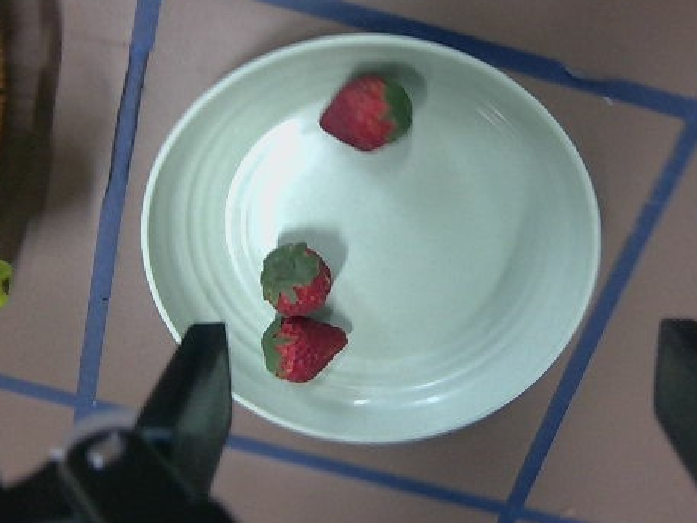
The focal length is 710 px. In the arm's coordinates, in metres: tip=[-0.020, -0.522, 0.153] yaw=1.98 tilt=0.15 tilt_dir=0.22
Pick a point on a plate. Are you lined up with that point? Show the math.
Plate: pixel (457, 233)
Spot straight below the gripper: (435, 137)
Error right in the picture ≈ 0.011 m
Error up in the picture ≈ -0.046 m
Picture right, in the arm's axes = (cos(yaw), sin(yaw)) = (cos(1.98), sin(1.98)) = (-0.398, 0.917)
Picture up, in the arm's axes = (-sin(yaw), cos(yaw)) = (-0.917, -0.398)
Move = error right × picture right + error up × picture up = 0.011 × (-0.398, 0.917) + (-0.046) × (-0.917, -0.398) = (0.038, 0.028) m
Target = tip + move = (-0.020, -0.522) + (0.038, 0.028) = (0.018, -0.494) m
Length of the move = √(0.038² + 0.028²) = 0.047 m
Lined up (within 0.02 m)? 0.047 ≥ 0.02, so no
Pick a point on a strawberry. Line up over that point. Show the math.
Strawberry: pixel (369, 113)
Spot straight below the gripper: (435, 137)
Error right in the picture ≈ -0.026 m
Error up in the picture ≈ 0.017 m
Picture right, in the arm's axes = (cos(yaw), sin(yaw)) = (cos(1.98), sin(1.98)) = (-0.398, 0.917)
Picture up, in the arm's axes = (-sin(yaw), cos(yaw)) = (-0.917, -0.398)
Move = error right × picture right + error up × picture up = -0.026 × (-0.398, 0.917) + 0.017 × (-0.917, -0.398) = (-0.005, -0.031) m
Target = tip + move = (-0.020, -0.522) + (-0.005, -0.031) = (-0.025, -0.553) m
Length of the move = √((-0.005)² + (-0.031)²) = 0.031 m
Lined up before the move (within 0.02 m)? 0.031 ≥ 0.02, so no
